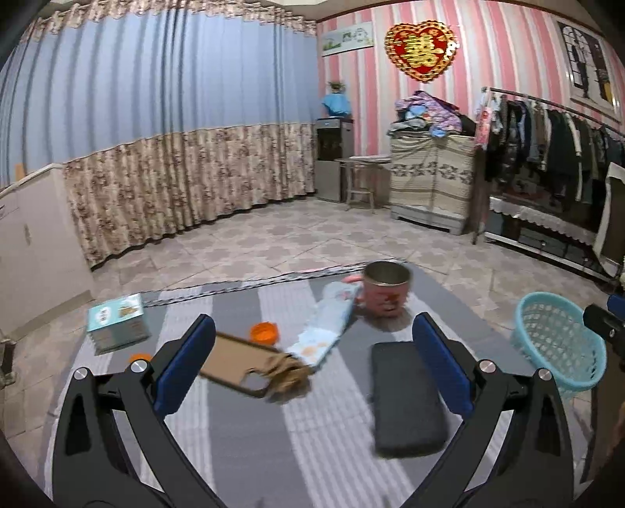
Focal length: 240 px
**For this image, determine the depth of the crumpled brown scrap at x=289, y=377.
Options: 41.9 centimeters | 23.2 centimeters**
23.2 centimeters

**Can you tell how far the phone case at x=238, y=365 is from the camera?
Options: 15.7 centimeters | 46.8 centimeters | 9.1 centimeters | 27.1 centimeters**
27.1 centimeters

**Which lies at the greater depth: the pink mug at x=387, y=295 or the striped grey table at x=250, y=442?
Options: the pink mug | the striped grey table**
the pink mug

